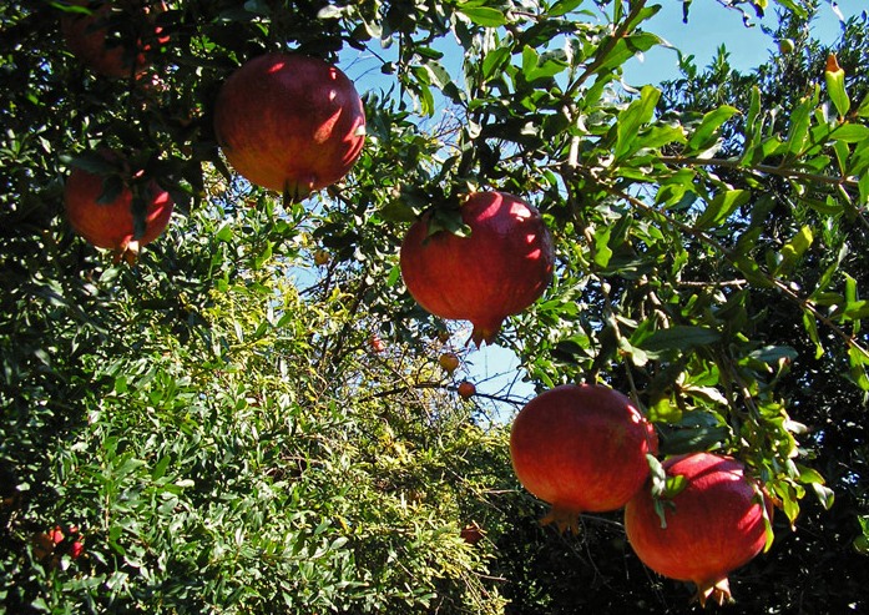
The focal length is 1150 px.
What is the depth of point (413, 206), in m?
0.657
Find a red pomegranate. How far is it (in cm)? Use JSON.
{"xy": [480, 263], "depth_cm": 65.3}
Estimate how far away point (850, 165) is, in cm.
71.8
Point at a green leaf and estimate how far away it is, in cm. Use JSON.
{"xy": [752, 127], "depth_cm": 74.9}
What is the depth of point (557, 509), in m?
0.664
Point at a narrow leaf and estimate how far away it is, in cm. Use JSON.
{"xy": [635, 119], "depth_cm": 70.2}
